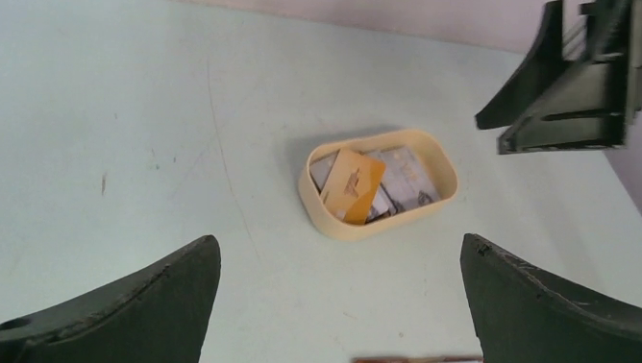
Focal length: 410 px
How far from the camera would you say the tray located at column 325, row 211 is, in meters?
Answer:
About 0.404 meters.
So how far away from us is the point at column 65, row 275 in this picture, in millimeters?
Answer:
Depth: 341 millimeters.
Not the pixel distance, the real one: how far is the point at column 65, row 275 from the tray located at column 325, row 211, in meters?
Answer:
Somewhere around 0.225 meters.
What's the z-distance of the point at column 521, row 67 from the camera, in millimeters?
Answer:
That's 356 millimeters.
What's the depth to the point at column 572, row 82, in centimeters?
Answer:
I'd estimate 26.8 centimeters.
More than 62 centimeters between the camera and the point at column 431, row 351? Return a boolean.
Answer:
false
